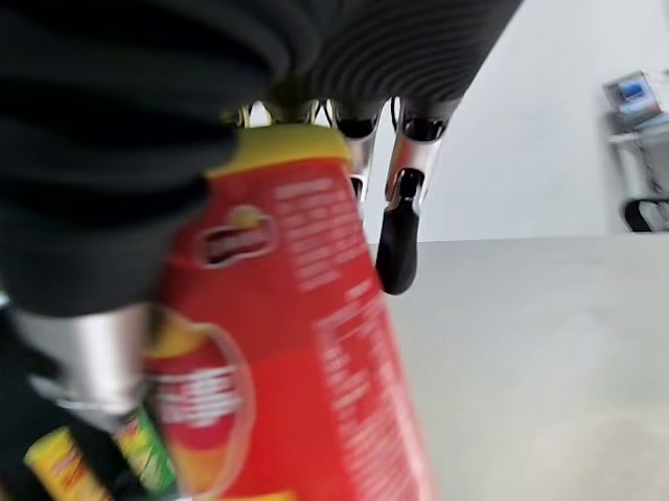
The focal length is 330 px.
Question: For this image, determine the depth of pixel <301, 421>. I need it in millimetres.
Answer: 80mm

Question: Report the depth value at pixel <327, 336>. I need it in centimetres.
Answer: 8.3cm

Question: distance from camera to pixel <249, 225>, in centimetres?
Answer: 7.7cm

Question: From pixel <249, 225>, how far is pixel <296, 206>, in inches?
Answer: 0.5in

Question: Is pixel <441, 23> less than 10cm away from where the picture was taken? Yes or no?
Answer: yes

